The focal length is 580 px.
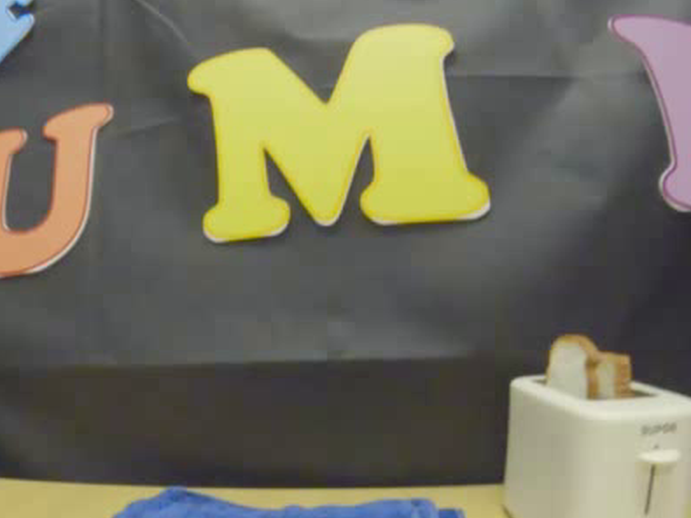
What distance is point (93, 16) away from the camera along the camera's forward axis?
2.909 feet

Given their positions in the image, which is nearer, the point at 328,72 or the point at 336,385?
the point at 336,385

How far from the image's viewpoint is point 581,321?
61.3cm

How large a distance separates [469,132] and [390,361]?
0.332m

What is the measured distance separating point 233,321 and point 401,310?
20.5 centimetres

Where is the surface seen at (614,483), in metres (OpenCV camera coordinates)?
(0.223, 0.178, 0.377)

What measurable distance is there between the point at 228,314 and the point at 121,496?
30.6 cm

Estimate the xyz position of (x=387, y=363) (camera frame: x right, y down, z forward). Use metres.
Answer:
(0.050, 0.133, 0.637)

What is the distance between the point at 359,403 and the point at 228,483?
21.4 centimetres

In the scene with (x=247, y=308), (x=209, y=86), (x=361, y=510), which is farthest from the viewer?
(x=209, y=86)

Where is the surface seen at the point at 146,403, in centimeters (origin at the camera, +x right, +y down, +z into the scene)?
(-25.9, 20.9, 67.5)

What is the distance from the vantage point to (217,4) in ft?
2.663

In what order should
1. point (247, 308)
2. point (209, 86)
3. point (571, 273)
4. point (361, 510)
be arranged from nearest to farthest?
1. point (361, 510)
2. point (571, 273)
3. point (247, 308)
4. point (209, 86)

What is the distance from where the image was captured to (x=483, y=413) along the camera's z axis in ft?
2.044

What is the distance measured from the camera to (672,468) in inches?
14.63

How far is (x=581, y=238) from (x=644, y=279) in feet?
0.303

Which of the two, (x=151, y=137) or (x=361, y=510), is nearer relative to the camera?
(x=361, y=510)

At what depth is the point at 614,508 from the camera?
14.70 inches

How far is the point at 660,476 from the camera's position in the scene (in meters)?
0.371

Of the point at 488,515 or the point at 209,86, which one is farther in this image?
the point at 209,86

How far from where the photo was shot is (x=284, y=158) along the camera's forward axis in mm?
720

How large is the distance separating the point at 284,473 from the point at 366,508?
0.564 ft

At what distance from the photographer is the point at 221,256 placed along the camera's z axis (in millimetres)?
702
